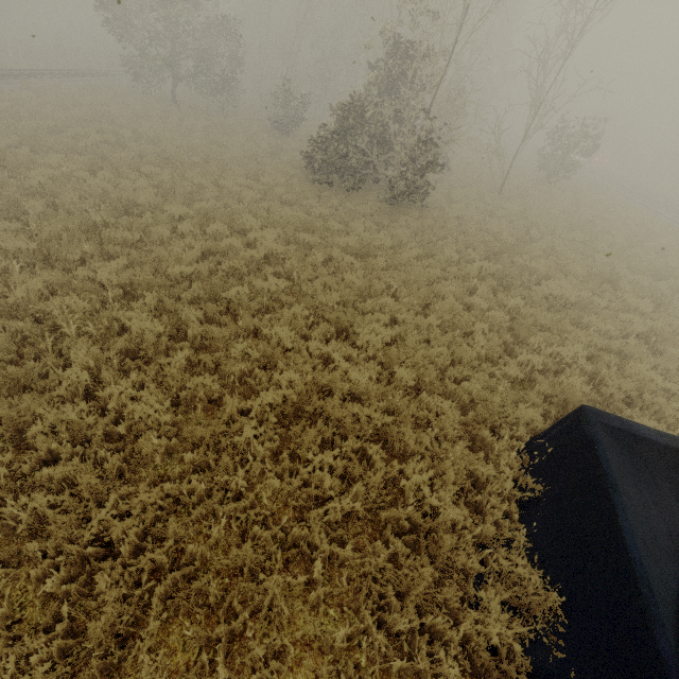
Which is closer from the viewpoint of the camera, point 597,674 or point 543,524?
point 597,674

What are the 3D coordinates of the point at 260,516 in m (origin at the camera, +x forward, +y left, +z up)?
(4.45, 1.04, -2.32)

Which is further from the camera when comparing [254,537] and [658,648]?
[254,537]

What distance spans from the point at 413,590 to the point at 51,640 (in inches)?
141

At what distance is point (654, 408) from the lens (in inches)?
264

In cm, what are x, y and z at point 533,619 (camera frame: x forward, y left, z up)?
(368, -210, -303)

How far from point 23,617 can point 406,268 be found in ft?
32.5

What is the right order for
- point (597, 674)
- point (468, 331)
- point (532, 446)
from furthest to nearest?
point (468, 331) > point (532, 446) > point (597, 674)

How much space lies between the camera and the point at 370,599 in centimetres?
381

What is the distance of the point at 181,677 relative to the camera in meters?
3.19

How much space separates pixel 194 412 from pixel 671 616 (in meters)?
6.00

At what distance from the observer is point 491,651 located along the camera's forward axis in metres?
3.70

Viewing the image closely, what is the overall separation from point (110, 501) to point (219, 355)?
2897 mm

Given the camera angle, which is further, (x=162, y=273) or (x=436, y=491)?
(x=162, y=273)

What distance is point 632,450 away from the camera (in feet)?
15.0

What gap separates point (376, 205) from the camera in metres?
14.8

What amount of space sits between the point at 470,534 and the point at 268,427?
3.18 metres

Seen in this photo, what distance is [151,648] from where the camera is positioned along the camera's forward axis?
131 inches

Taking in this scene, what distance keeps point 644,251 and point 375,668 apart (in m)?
20.3

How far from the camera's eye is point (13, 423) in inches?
180

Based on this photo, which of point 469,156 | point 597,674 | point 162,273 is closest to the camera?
point 597,674

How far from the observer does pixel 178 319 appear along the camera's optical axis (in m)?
6.81
